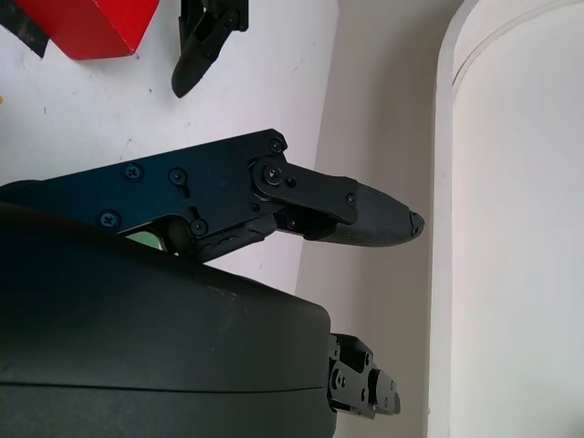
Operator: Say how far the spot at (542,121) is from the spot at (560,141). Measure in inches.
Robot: 2.8 in
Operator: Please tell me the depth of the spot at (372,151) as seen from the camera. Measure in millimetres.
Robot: 984 mm
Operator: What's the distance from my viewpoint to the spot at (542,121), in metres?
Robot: 0.910 m
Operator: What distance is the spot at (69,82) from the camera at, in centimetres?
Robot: 22.1 cm
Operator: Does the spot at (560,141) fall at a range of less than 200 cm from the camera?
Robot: yes
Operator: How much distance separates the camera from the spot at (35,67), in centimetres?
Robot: 20.0 cm
